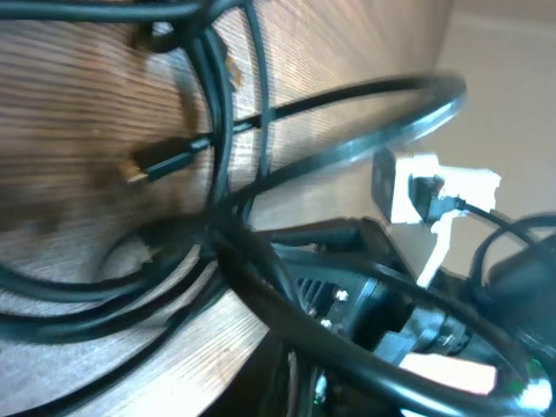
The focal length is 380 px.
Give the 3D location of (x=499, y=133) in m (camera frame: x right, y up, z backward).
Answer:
(0.515, 0.174, -0.825)

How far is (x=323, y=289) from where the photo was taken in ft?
0.670

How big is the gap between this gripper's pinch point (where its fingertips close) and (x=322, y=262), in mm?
100

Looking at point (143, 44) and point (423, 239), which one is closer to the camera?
point (143, 44)

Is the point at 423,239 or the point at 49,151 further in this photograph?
the point at 423,239

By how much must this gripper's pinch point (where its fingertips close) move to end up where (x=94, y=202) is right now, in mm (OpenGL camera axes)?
(-77, 36, -53)

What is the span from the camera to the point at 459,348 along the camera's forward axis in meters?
0.219

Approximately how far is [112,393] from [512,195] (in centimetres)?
88.2

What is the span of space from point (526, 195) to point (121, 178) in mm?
891

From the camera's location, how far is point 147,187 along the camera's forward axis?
0.170 m

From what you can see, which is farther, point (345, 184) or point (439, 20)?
point (439, 20)

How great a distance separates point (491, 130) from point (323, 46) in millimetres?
727

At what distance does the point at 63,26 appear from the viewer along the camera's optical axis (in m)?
0.119

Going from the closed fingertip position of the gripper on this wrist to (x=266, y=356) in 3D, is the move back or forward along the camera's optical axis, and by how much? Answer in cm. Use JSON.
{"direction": "back", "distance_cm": 2.0}

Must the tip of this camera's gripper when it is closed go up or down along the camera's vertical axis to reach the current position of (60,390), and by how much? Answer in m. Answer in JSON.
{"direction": "down", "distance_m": 0.041}

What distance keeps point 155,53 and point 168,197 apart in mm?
64

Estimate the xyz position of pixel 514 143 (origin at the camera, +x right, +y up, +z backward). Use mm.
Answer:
(541, 150, -808)

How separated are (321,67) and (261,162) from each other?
0.112 meters

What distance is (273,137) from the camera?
256mm

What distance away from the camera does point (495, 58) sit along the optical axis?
830 mm

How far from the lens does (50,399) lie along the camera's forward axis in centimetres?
16.0

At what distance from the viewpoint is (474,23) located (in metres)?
0.849

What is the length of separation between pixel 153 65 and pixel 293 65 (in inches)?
4.73

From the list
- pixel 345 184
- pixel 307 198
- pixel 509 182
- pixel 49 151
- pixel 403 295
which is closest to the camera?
pixel 49 151

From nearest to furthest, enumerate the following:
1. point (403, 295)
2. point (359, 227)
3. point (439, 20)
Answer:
point (403, 295) → point (359, 227) → point (439, 20)

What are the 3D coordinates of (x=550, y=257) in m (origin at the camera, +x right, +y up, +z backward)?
(0.146, -0.026, -0.186)

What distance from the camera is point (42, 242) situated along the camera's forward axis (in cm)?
13.5
